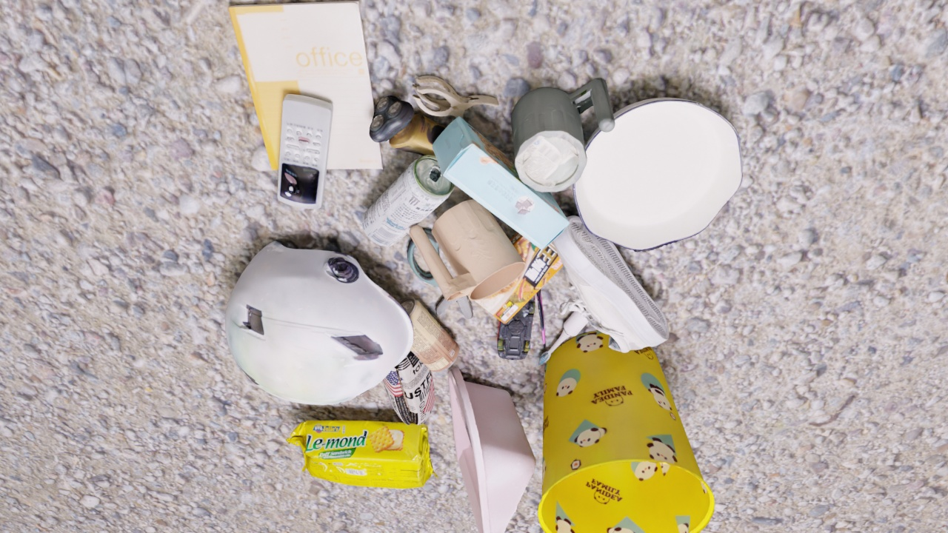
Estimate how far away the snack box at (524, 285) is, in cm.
91.8
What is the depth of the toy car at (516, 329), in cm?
99.6
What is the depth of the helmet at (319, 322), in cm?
92.5
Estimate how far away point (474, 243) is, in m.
0.81
